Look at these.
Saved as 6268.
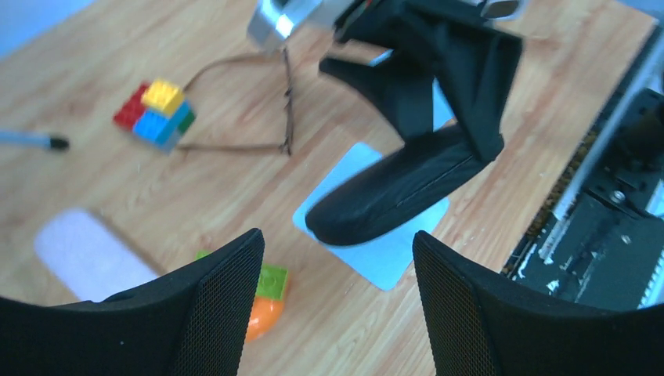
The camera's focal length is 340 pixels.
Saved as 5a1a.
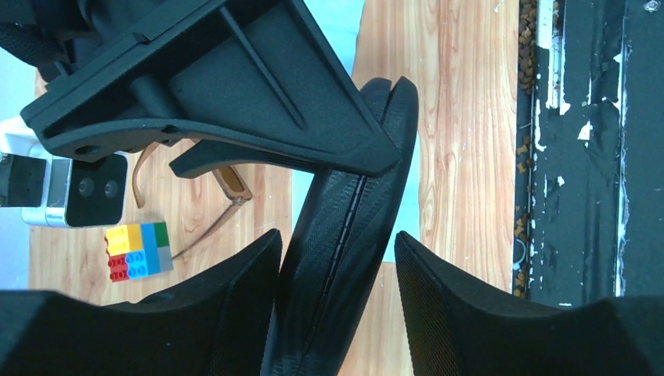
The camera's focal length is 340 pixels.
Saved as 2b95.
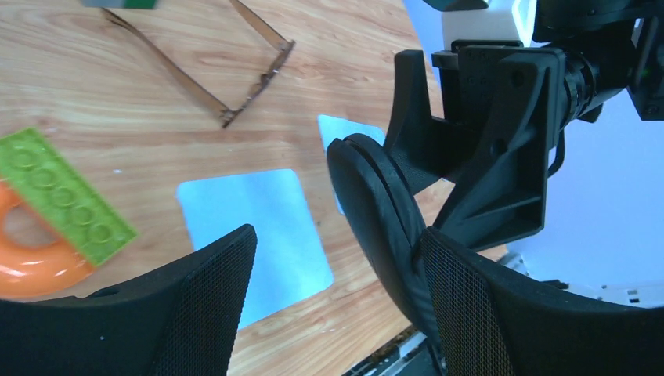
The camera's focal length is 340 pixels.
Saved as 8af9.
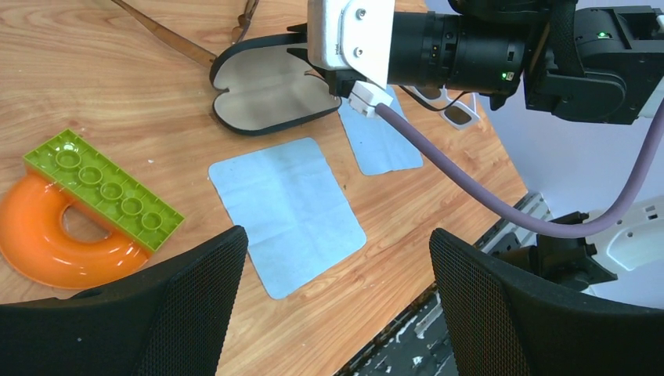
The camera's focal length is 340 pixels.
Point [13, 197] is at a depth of two hundred nine millimetres.
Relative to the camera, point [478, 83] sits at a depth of two hundred fifty-eight millimetres.
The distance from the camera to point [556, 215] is seven hundred thirty-one millimetres.
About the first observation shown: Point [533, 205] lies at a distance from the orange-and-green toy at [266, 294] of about three hundred twenty-two millimetres.
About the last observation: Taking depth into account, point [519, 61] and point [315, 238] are two hundred thirty-four millimetres apart.
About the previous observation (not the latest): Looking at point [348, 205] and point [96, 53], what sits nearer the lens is point [348, 205].
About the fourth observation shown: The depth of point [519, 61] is two hundred forty-one millimetres.
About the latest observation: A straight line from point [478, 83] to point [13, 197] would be three hundred twenty-six millimetres long.
